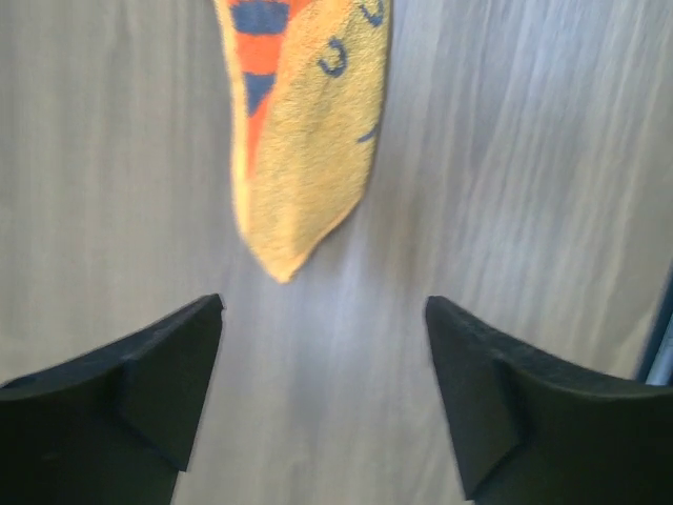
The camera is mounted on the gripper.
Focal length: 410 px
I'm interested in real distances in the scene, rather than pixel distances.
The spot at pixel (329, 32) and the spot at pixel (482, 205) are 11.3 centimetres apart.
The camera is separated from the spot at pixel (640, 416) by 4.6 centimetres.
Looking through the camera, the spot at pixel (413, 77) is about 20.8 centimetres away.
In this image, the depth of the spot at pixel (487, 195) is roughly 21.5 centimetres.
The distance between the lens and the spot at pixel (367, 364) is 24.5 centimetres.
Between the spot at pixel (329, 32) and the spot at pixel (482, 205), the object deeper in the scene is the spot at pixel (482, 205).
